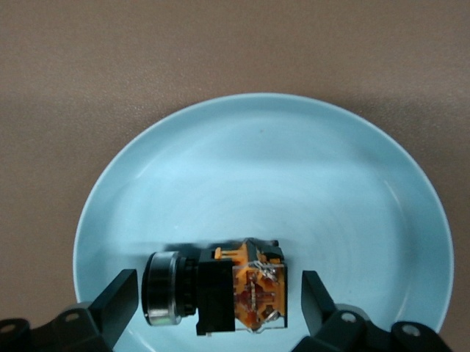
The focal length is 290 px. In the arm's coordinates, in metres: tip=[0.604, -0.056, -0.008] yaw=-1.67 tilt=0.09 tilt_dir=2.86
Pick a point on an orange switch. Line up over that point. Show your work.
Orange switch: at (239, 287)
Where the gripper would land: (219, 286)
Error right in the image ≈ 0.012 m
Error up in the image ≈ 0.019 m
Image right, in the arm's axes = (cos(yaw), sin(yaw)) = (cos(-1.67), sin(-1.67)) = (-0.099, -0.995)
Image up, in the arm's axes = (-sin(yaw), cos(yaw)) = (0.995, -0.099)
Move = error right × image right + error up × image up = 0.012 × (-0.099, -0.995) + 0.019 × (0.995, -0.099) = (0.018, -0.014) m
New position = tip + move = (0.604, -0.056) + (0.018, -0.014) = (0.622, -0.070) m
Distance to move = √(0.018² + (-0.014)²) = 0.023 m
Lined up already (within 0.02 m)? 0.023 ≥ 0.02, so no
